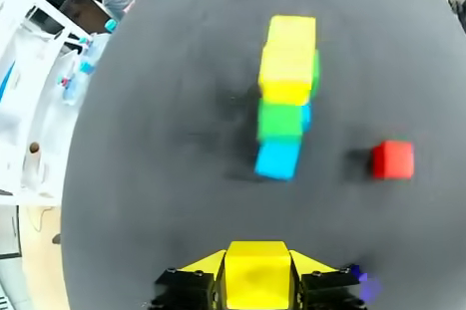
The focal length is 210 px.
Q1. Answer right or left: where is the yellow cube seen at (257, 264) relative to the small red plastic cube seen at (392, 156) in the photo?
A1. left

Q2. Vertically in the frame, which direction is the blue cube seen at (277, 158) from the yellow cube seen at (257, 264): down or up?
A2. up

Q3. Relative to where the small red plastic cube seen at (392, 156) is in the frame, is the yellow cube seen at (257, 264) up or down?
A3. down

